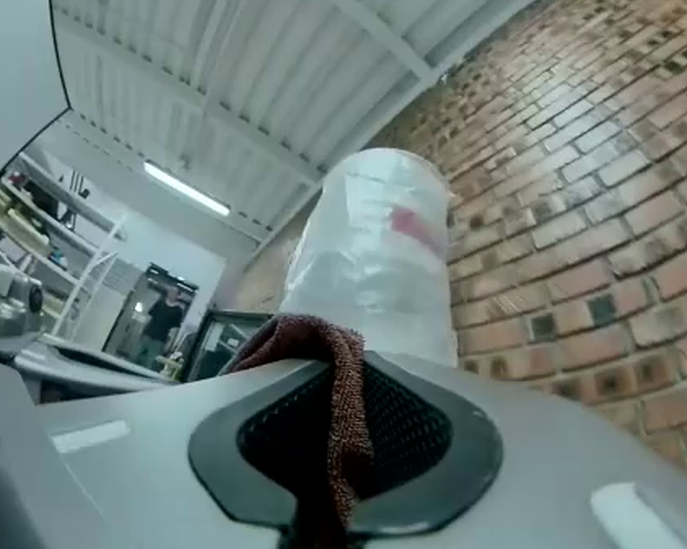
1. Which is at a greater distance from the camera, the bottle near (380,253) or the spot at pixel (199,139)?
The spot at pixel (199,139).
2. How far back from the lens is the spot at pixel (142,290), in cm? A rough figure will do.
Around 339cm.
3. Which is at less depth: the spot at pixel (254,250) or the cloth near (347,404)?
The cloth near (347,404).
4. In this picture, how far from the camera is the spot at pixel (385,49), in cm? A rough figure will do.
Around 132cm.
5. Compare the depth of the spot at pixel (450,338) and the spot at pixel (505,41); which is closer to the camera?
The spot at pixel (450,338).
6. Quick check: how far is the cloth near (347,404) from the spot at pixel (419,323), in cm? A rough figure will do.
Around 22cm.
